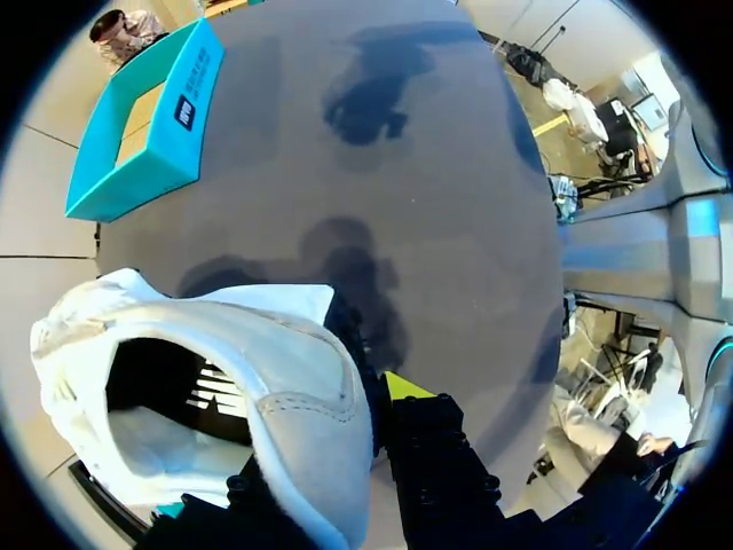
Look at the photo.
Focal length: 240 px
How much distance separates the camera from the spot at <420, 127>? About 0.332 meters
How far is the spot at <501, 430> away from the spot at <392, 258>? About 0.415 meters
At what distance from the camera does the spot at <352, 242> appear? About 0.333 meters
How far away from the viewer does the spot at <241, 105> sit? About 0.308 meters
From this vantage point, how far off is the spot at <490, 281>? About 0.350 meters
In this picture, how far from the camera is the spot at <501, 430>? About 0.367 meters
